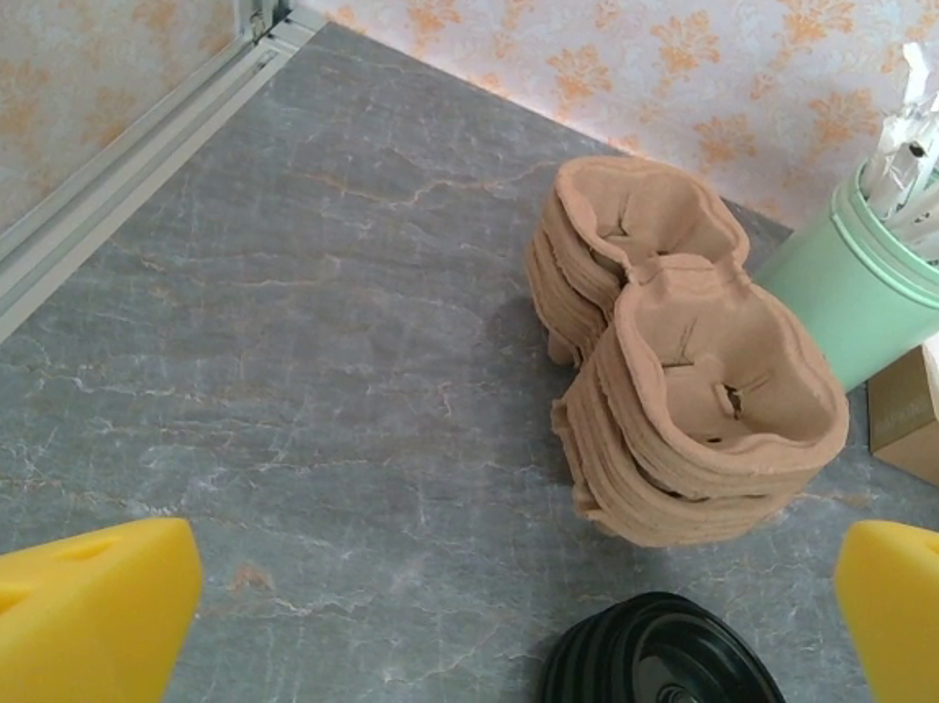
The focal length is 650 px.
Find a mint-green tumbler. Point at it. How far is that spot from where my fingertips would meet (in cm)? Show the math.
Where the fingertips would meet: pixel (516, 549), depth ~ 9.4 cm
Mint-green tumbler: pixel (861, 292), depth ~ 36.6 cm
Ahead = object depth - fingertip depth = 36.6 - 9.4 = 27.2 cm
Right of the fingertips ~ 20.0 cm
Down from the fingertips ~ -4.5 cm
Total distance = sqrt(ahead**2 + right**2 + down**2) = sqrt(27.2**2 + 20.0**2 + (-4.5)**2) = 34.1 cm
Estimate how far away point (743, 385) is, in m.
0.336
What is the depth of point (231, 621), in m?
0.292
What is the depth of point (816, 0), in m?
0.470
